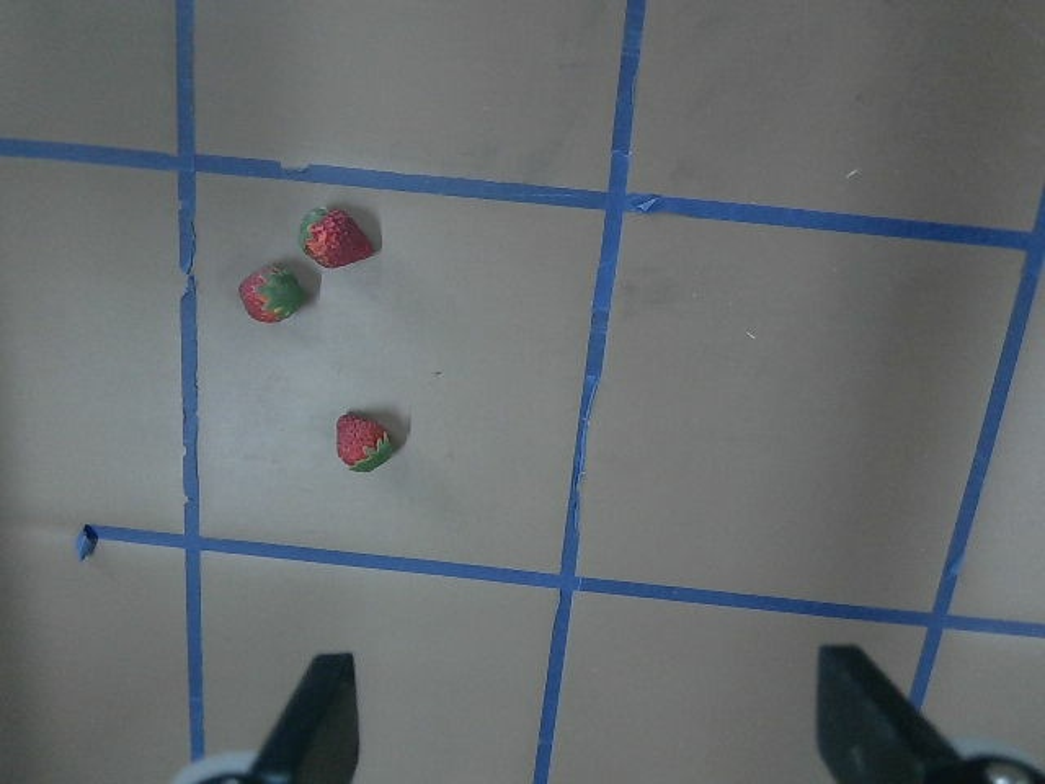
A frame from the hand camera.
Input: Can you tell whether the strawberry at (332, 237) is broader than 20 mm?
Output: Yes.
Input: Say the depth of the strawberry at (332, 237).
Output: 40.8 cm.
